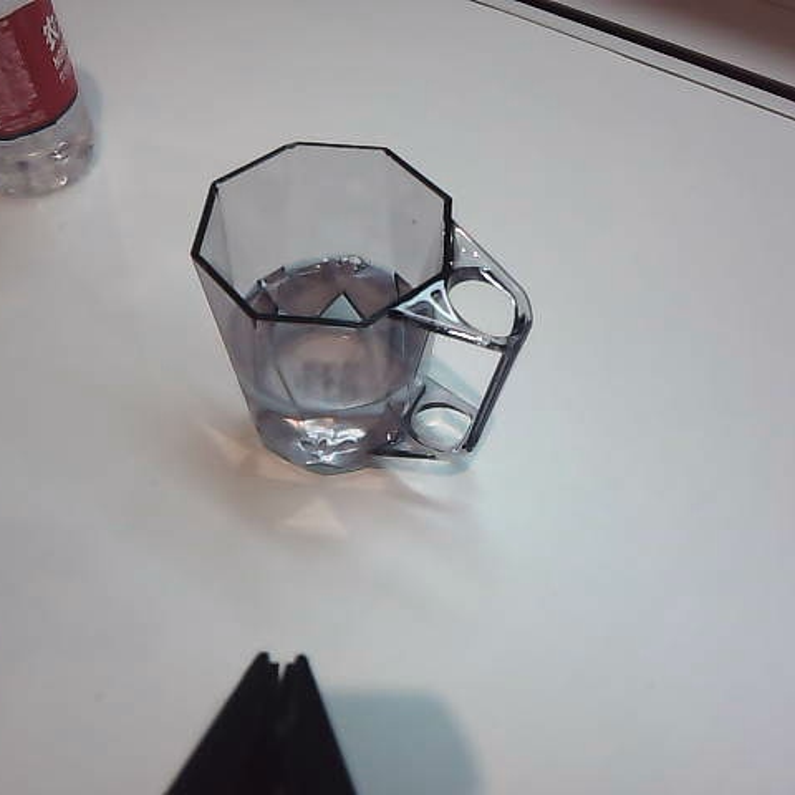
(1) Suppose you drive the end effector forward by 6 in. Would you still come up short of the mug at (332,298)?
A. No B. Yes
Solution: B. Yes
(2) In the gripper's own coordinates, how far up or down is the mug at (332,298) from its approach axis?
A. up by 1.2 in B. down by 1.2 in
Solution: B. down by 1.2 in
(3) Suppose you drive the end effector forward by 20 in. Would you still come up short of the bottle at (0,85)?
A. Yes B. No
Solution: B. No
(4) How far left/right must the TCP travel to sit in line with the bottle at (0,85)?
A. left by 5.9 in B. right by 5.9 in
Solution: A. left by 5.9 in
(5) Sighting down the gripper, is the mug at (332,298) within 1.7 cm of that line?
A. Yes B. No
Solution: B. No
